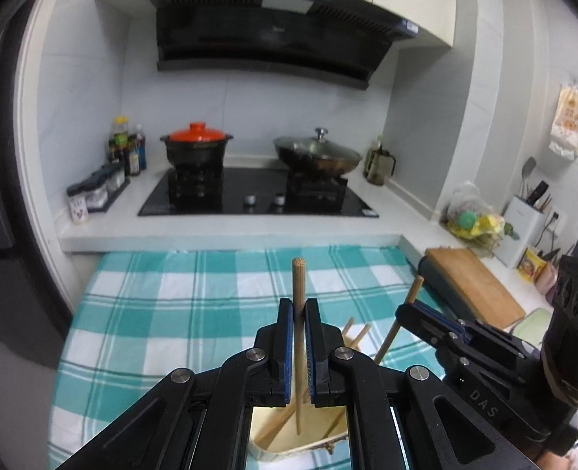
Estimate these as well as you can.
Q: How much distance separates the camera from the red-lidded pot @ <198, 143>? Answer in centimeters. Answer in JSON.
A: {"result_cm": 65}
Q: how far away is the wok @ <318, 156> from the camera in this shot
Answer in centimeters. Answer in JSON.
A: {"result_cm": 71}
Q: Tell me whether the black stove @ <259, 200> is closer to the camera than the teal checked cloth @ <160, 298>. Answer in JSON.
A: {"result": false}
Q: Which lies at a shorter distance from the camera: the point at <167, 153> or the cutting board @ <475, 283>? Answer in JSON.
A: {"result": "cutting board @ <475, 283>"}
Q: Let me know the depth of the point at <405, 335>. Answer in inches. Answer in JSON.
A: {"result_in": 17}
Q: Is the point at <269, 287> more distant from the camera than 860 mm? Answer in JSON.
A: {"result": false}
